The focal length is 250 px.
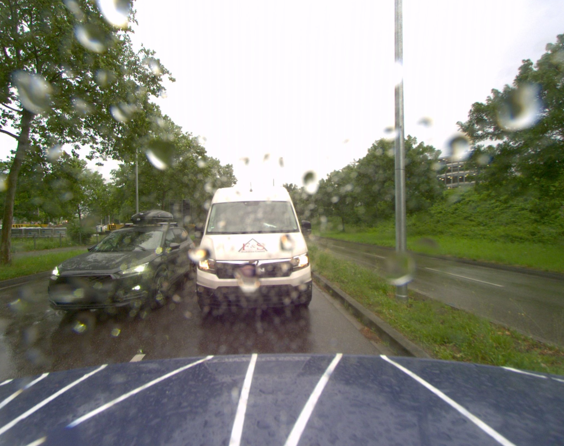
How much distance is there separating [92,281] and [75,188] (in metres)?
13.7

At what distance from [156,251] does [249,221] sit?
2.45m

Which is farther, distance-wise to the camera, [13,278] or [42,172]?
[42,172]

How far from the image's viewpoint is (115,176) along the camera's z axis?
20440 millimetres

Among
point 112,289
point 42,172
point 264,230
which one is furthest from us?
point 42,172

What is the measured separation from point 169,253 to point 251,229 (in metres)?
1.94

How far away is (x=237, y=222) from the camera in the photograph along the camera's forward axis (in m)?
5.99

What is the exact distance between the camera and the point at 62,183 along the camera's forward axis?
1226cm

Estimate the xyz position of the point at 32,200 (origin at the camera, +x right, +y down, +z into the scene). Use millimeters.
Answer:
(-13694, -1235, 12128)

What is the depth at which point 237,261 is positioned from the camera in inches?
150

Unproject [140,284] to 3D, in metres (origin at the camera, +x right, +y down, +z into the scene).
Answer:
(-2.45, 1.05, 3.98)

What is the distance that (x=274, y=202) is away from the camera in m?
5.43

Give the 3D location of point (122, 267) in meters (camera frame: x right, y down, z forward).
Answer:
(-2.92, 0.80, 4.19)

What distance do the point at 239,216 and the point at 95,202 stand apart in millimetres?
45493

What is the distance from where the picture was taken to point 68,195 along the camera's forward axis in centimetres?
1197

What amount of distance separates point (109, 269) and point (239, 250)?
2306 mm

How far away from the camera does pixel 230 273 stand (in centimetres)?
373

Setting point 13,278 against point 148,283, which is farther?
point 13,278

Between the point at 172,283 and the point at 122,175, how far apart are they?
784 inches

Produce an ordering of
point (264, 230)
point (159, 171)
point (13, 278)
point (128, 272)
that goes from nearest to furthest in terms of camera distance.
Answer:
point (128, 272) < point (264, 230) < point (13, 278) < point (159, 171)

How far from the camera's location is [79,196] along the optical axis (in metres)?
12.8

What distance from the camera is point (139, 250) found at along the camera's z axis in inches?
235

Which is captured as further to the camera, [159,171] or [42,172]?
[159,171]
